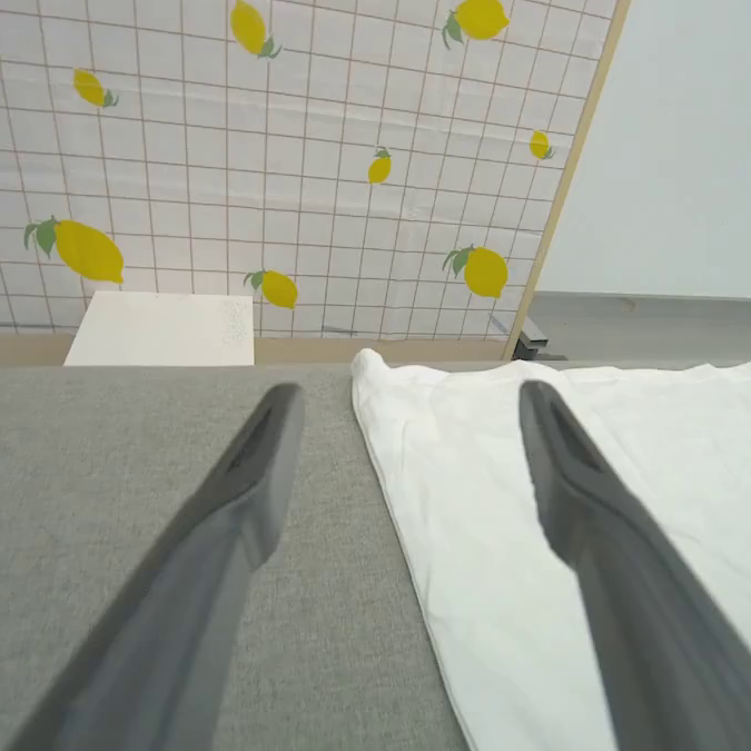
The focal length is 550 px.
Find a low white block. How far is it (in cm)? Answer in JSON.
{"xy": [161, 329], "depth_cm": 74.0}
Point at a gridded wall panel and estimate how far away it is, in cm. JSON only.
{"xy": [122, 148], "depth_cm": 68.4}
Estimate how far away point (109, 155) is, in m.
0.685
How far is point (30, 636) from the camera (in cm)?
19.6
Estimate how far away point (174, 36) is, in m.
0.626
